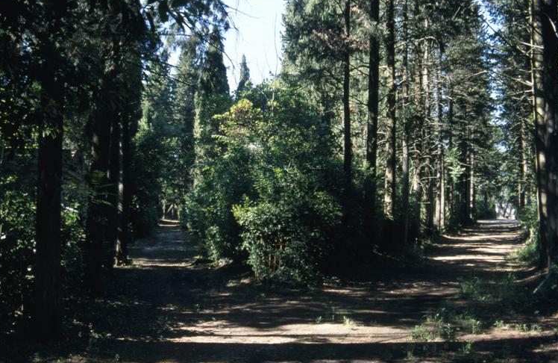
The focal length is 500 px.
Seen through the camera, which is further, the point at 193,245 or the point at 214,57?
the point at 193,245

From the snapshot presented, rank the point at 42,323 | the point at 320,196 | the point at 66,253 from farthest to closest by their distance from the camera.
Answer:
the point at 320,196, the point at 66,253, the point at 42,323

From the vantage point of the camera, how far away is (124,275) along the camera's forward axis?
17768 millimetres

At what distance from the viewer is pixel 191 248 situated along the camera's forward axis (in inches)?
1225

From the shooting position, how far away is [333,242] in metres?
16.5

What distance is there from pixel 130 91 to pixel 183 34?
1.98 metres

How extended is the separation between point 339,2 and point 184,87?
3686cm

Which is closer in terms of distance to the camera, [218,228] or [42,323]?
[42,323]

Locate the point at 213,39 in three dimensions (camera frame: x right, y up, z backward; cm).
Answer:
(-125, 270, -971)

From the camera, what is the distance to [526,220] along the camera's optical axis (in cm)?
2823

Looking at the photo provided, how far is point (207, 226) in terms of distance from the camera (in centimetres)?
2144

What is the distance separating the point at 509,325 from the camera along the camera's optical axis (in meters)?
8.66

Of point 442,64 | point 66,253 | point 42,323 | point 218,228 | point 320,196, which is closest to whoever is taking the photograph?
point 42,323

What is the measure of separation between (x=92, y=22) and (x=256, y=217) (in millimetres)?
9812

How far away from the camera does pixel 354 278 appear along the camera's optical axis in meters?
17.0

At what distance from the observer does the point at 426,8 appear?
21.0m

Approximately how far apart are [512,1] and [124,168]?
17.3m

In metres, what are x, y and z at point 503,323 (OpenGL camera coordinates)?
(3.97, -2.51, -8.82)

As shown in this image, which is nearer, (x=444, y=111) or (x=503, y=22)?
(x=503, y=22)

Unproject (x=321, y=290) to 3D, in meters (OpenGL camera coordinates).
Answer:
(1.26, -3.27, -15.05)

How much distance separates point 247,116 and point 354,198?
1596cm

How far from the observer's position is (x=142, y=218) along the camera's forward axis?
34.5m

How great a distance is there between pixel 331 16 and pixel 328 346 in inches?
595
